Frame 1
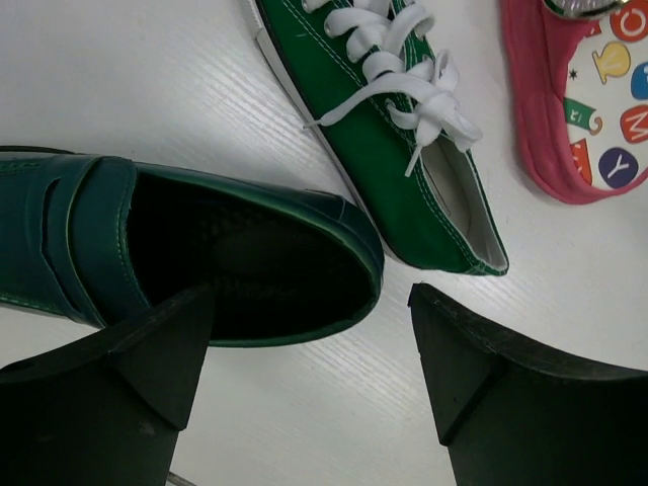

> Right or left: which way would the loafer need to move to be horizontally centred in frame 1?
right
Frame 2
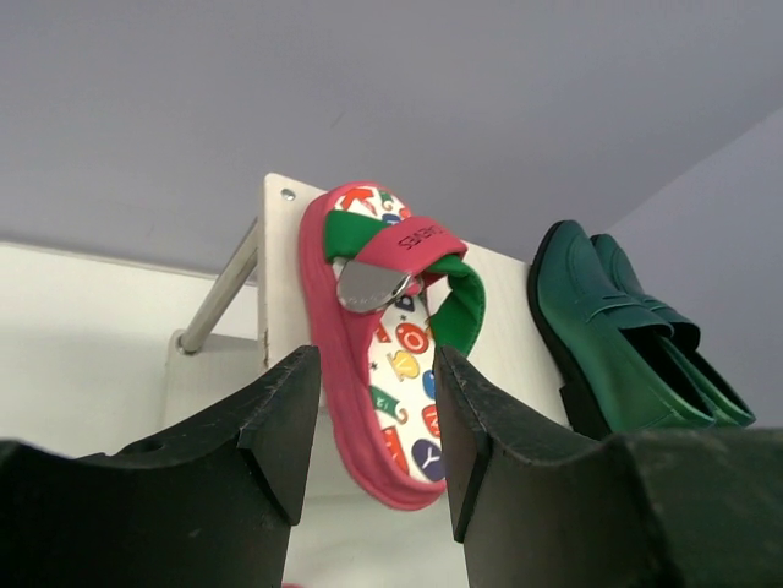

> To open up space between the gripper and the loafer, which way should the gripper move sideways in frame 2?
left
